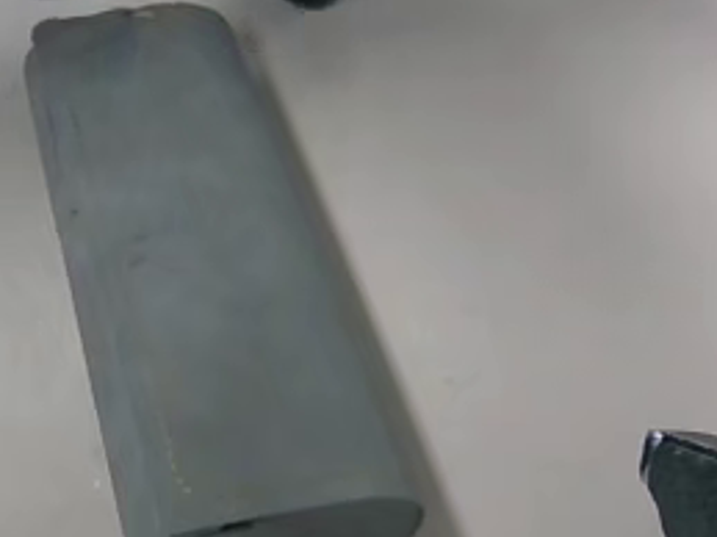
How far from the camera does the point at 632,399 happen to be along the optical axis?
255 mm

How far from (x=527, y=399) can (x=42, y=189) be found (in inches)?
5.05

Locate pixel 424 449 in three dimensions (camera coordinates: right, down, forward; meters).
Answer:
(0.014, 0.039, 0.239)

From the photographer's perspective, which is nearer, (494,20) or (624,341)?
(624,341)

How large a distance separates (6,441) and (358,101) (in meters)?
0.132

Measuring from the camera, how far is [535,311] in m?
0.264

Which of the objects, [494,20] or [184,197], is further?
[494,20]

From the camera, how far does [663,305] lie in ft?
0.897

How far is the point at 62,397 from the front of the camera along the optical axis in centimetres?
23.5

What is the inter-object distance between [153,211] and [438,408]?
3.11 inches

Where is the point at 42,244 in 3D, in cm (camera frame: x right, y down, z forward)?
(-7.7, -0.6, 26.1)

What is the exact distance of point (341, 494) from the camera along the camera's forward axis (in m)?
0.214

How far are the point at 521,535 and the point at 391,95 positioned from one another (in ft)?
0.413

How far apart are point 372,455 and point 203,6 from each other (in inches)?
6.18

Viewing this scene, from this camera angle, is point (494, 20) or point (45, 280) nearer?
point (45, 280)

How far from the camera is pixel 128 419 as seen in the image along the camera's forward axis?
0.729 ft

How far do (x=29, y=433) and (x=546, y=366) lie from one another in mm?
116

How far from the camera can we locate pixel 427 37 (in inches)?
12.57

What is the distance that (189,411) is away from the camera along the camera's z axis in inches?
8.74

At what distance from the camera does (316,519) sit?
0.699 feet

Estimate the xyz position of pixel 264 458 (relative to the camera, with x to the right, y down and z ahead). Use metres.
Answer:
(-0.019, 0.038, 0.216)
